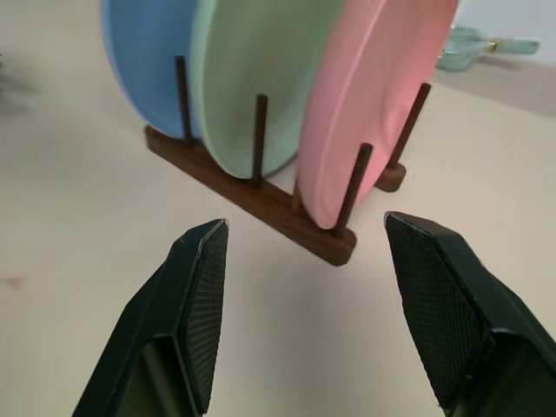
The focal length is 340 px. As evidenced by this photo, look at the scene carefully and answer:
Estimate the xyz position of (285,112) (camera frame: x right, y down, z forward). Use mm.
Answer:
(10, -81, 289)

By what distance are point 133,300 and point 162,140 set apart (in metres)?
0.250

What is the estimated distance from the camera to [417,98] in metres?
0.260

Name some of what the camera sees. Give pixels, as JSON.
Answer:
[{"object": "pink plate", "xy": [373, 96]}]

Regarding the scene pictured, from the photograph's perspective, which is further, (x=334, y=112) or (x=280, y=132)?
(x=280, y=132)

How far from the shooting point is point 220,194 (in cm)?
28.1

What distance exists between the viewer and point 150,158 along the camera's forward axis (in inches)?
12.07

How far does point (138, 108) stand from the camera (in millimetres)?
253

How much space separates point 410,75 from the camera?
24.6cm

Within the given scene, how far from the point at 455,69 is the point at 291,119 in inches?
12.20

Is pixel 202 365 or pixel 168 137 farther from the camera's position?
pixel 168 137

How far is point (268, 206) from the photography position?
25.9 cm

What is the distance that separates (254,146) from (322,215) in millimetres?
71

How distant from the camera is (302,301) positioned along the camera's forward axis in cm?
22.2

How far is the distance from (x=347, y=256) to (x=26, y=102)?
35.6cm

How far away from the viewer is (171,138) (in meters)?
0.297

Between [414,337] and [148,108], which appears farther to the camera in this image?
[148,108]

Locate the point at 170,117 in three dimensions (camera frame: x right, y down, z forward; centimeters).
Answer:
(-8.5, -7.5, 28.2)
